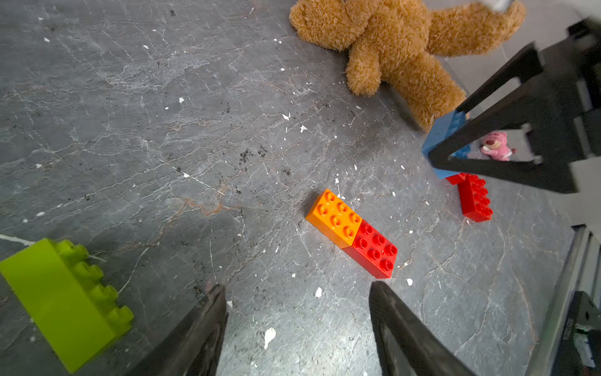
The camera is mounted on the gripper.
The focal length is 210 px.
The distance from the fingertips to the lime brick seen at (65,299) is 126 mm.
